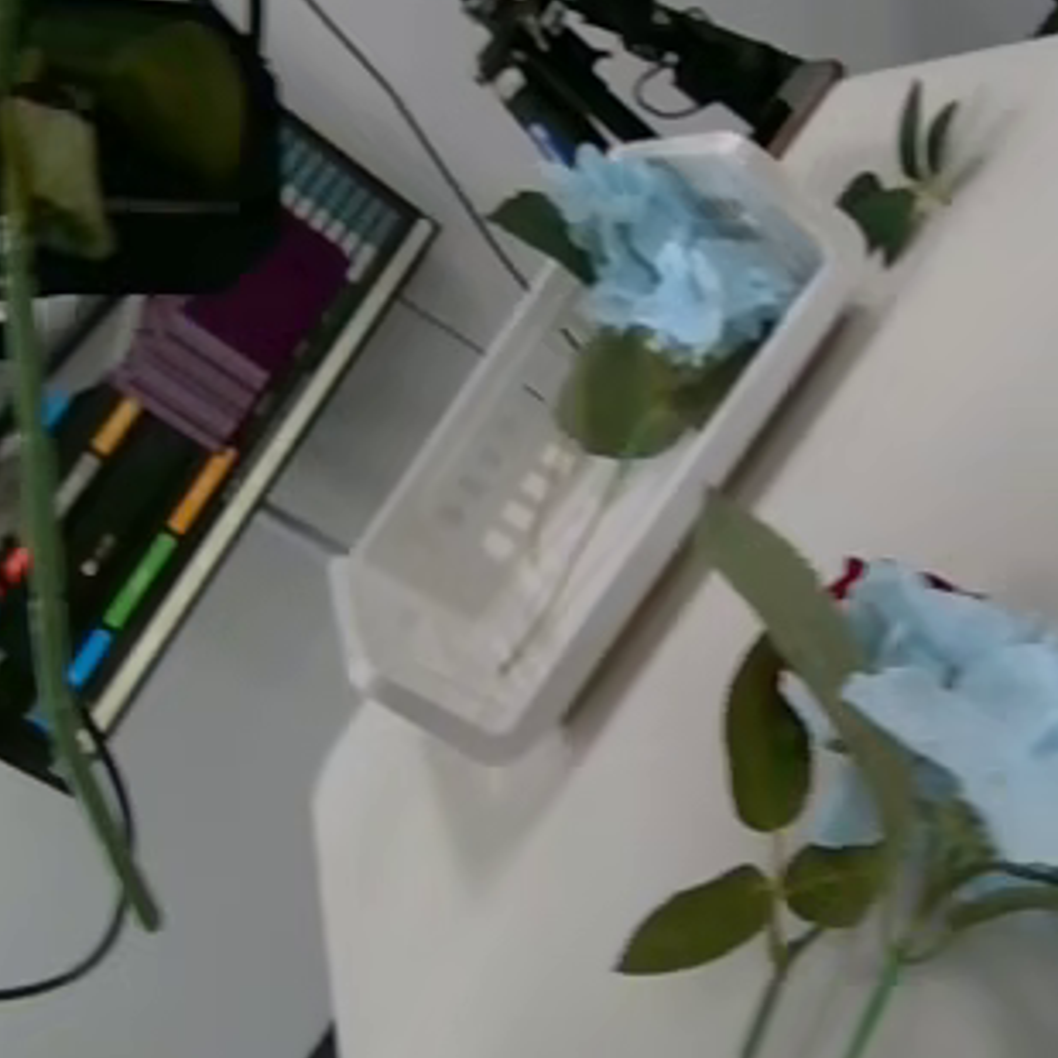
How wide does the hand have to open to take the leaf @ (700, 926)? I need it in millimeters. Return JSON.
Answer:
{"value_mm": 26}
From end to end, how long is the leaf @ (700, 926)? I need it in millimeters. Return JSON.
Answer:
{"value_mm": 58}
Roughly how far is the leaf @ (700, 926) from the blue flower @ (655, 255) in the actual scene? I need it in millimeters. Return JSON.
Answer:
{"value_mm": 466}
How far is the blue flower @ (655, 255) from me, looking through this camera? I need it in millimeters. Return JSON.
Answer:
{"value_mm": 812}
